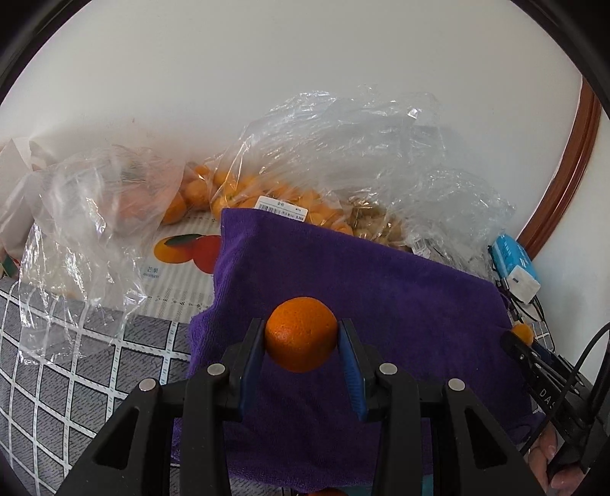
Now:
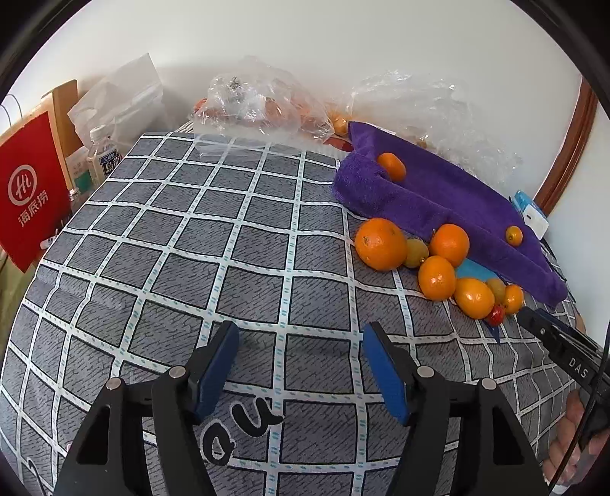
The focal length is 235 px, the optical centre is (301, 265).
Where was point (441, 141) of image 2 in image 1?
[393, 204]
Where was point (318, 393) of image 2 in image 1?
out of view
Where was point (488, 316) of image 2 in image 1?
out of view
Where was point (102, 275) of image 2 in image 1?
out of view
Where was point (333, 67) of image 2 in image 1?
[220, 101]
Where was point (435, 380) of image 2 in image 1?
on the gripper
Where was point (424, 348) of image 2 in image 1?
out of view
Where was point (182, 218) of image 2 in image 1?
out of view
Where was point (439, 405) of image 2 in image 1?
on the gripper
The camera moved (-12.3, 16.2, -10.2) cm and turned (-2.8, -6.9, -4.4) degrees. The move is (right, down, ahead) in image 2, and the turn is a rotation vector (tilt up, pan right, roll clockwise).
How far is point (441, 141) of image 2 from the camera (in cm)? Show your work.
Same point in image 1: (393, 204)
Lens distortion: too large to triangulate
Depth by eye ≈ 35.9 cm
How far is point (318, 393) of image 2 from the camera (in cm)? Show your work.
Same point in image 1: out of view, so can't triangulate
Depth by eye ≈ 10.5 cm
